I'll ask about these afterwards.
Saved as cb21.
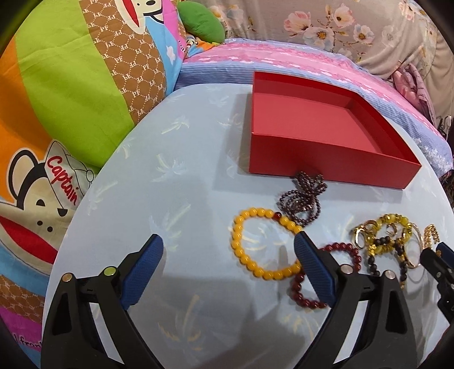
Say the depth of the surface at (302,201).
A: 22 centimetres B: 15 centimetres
B
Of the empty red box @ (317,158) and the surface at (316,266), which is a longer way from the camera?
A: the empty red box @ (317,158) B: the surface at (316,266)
A
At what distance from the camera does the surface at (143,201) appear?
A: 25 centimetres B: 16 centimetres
B
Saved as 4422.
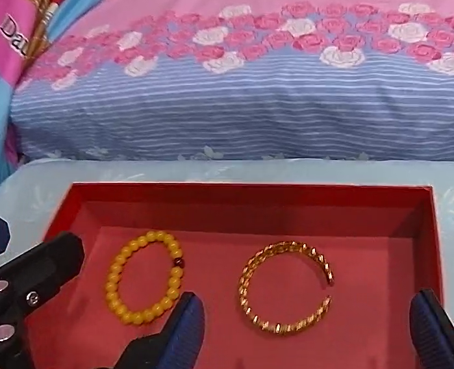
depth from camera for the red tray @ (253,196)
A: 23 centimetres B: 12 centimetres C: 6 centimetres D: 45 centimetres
A
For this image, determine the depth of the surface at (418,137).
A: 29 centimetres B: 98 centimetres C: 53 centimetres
A
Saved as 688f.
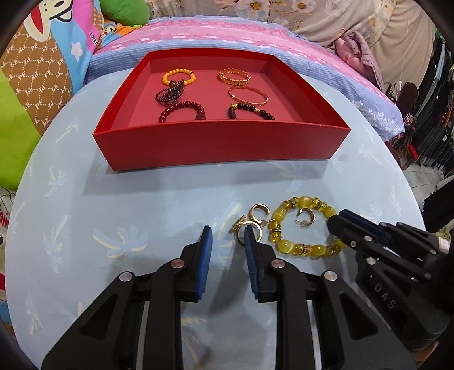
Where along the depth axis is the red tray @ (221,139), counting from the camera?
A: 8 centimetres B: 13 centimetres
B
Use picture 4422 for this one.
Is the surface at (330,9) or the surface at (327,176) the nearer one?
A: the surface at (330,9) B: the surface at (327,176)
B
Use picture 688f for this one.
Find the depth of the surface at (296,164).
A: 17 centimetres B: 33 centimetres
A
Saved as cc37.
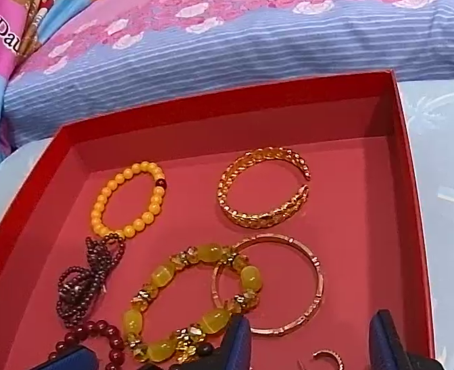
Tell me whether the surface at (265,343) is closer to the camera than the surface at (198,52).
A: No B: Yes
B
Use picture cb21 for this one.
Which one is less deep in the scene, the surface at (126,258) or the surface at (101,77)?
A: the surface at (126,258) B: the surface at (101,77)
A
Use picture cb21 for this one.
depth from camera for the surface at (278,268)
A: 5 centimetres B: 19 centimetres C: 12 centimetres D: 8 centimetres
C
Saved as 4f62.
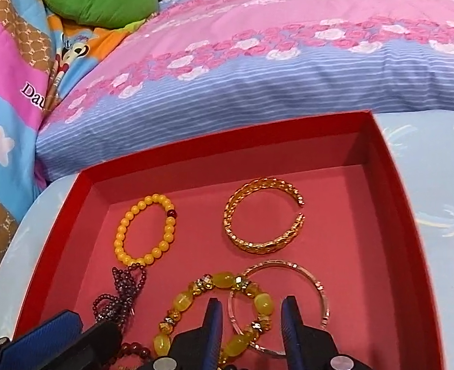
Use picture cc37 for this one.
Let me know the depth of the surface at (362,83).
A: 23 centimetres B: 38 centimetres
A
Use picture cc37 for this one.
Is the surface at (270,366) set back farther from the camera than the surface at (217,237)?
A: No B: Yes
A
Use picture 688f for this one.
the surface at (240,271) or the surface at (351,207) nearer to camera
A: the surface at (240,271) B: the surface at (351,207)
A
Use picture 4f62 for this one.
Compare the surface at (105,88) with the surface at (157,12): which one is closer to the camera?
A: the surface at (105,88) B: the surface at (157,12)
A
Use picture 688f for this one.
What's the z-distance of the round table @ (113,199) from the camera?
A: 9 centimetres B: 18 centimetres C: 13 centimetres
C
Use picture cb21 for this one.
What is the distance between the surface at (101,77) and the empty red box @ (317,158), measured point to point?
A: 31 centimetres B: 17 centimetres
A
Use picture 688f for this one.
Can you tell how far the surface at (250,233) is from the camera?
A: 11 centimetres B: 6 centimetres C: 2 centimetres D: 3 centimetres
A
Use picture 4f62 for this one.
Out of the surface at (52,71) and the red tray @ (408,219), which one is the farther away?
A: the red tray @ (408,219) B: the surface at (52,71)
B
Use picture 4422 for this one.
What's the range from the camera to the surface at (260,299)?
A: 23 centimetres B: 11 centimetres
A
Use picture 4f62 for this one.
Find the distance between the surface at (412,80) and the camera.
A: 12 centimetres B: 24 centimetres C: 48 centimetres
B
